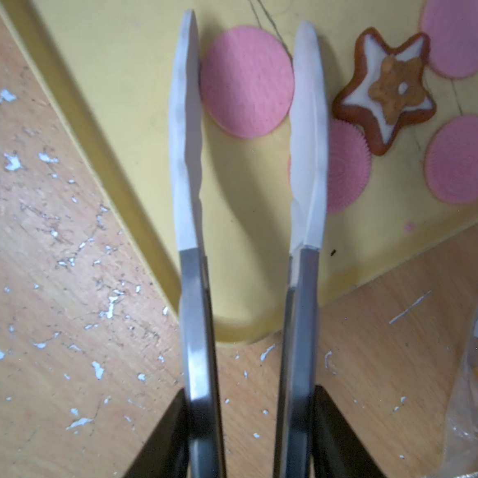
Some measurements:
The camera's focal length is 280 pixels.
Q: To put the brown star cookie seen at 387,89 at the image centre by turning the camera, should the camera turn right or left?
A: Right.
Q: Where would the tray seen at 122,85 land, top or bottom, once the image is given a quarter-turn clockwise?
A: Top.
